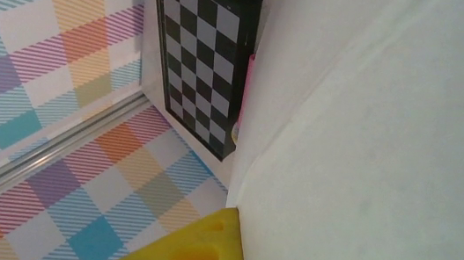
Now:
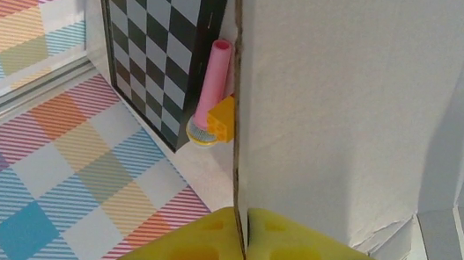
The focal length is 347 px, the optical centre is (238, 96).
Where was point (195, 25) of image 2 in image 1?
[235, 42]
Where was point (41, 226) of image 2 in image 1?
[108, 237]
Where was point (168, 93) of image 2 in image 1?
[215, 105]
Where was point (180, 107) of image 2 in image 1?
[226, 115]
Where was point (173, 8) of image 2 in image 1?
[217, 31]
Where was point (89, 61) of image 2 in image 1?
[143, 95]
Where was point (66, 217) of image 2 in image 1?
[128, 229]
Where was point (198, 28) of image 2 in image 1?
[238, 44]
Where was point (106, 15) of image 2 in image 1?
[163, 47]
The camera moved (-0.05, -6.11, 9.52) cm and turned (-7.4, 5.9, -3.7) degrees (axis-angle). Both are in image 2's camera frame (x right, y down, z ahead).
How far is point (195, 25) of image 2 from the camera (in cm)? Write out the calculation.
Match in image 1: (235, 42)
Lens distortion: small
Corrected for the turn = (235, 42) rotated by (7.4, -5.9, 3.7) degrees = (204, -7)
Disparity in y = -7 - 25 = -32 px
Pixels from centre = -7 - 96 = -103 px
Depth = (focal length · move down - pixels from centre · move ahead) / disparity = (347 · (-6.11) - (-103) · 9.52) / (-32) = (-2120.17 - (-980.56)) / (-32) = -1139.61 / (-32) = 35.6 cm
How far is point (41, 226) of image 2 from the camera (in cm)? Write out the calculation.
Match in image 1: (108, 237)
Lens distortion: small
Corrected for the turn = (108, 237) rotated by (7.4, -5.9, 3.7) degrees = (64, 183)
Disparity in y = 183 - 226 = -43 px
Pixels from centre = 183 - 96 = 87 px
Depth = (focal length · move down - pixels from centre · move ahead) / disparity = (347 · (-6.11) - 87 · 9.52) / (-43) = (-2120.17 - 828.24) / (-43) = -2948.41 / (-43) = 68.6 cm
